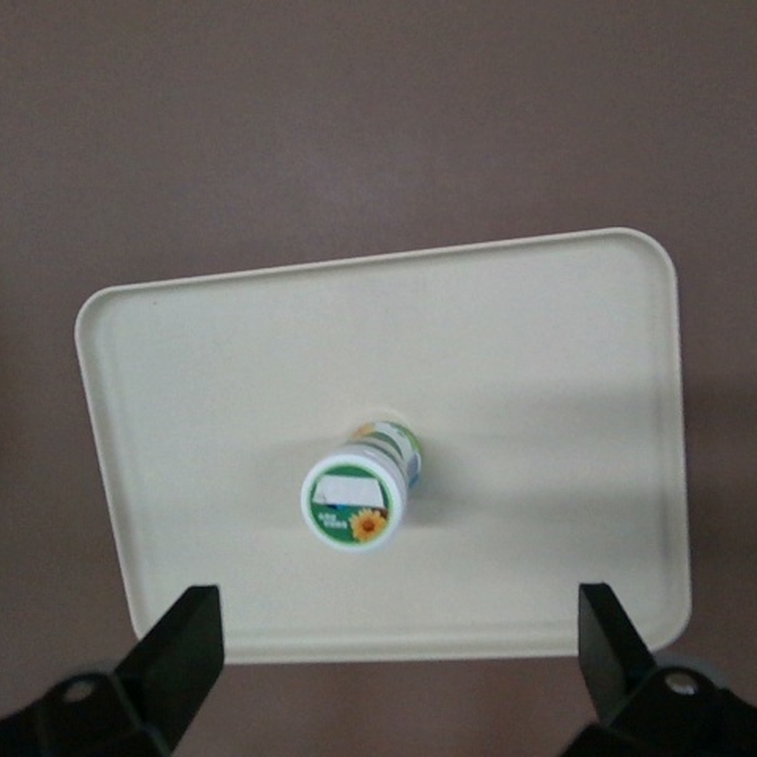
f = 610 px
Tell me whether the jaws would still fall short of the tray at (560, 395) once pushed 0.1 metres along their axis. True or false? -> true
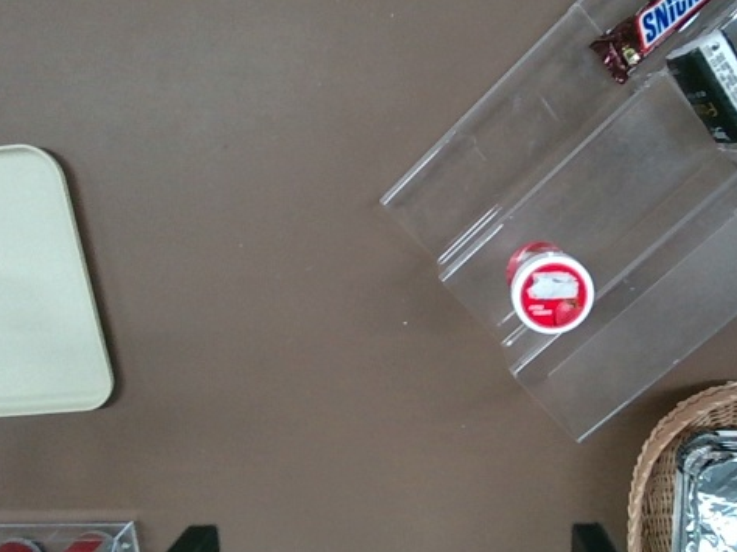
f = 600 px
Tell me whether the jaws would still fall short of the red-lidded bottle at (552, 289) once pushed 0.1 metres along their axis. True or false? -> true
